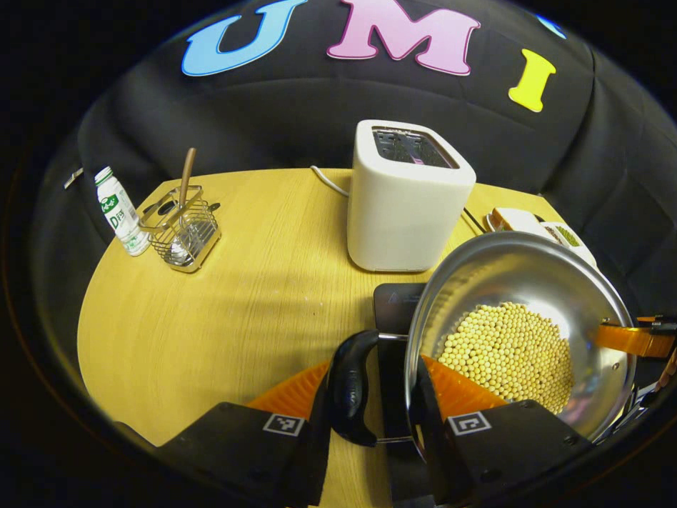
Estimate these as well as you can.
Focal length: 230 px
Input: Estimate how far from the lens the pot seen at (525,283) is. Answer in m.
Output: around 0.184 meters
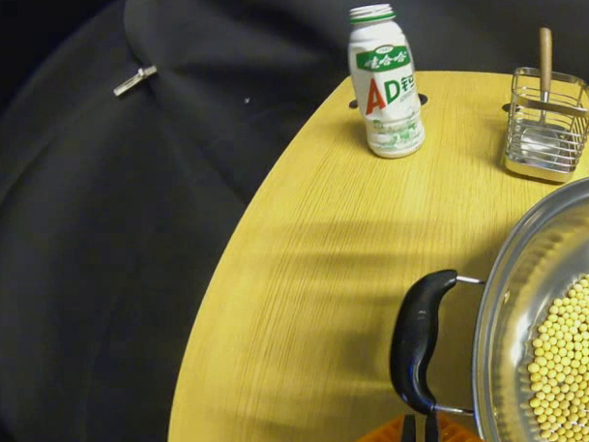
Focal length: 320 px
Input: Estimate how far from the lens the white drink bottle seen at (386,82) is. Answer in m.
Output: around 0.254 meters
